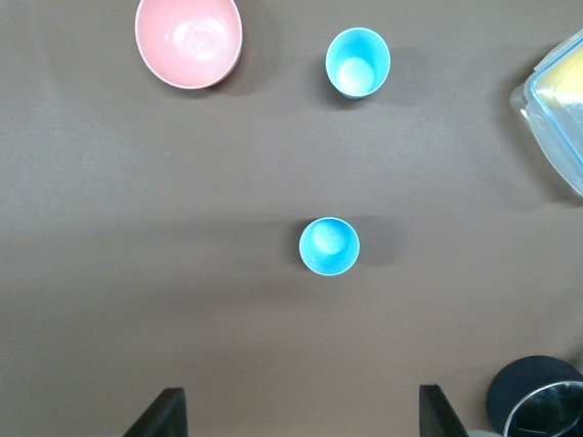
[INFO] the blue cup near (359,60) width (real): 83mm
